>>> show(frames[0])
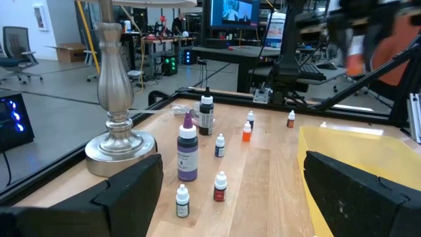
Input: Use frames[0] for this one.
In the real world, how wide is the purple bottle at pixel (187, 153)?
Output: Approximately 33 millimetres.
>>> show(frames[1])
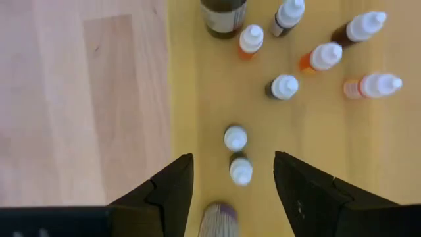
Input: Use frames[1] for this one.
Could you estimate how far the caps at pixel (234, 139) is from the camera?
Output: Its depth is about 156 millimetres.
